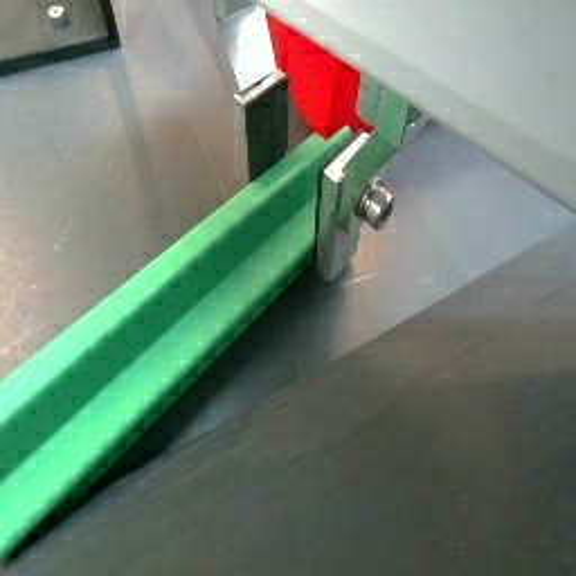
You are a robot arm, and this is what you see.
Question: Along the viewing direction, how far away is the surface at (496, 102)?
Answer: I'd say 0.060 m.

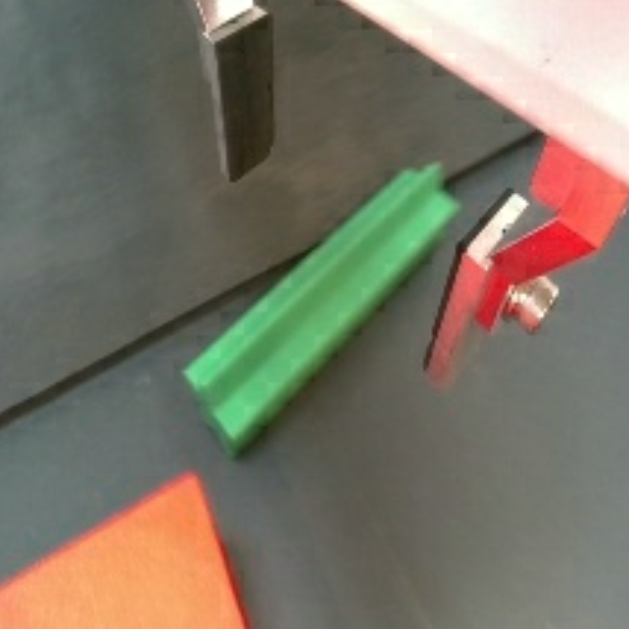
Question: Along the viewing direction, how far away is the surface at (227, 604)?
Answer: I'd say 0.123 m.

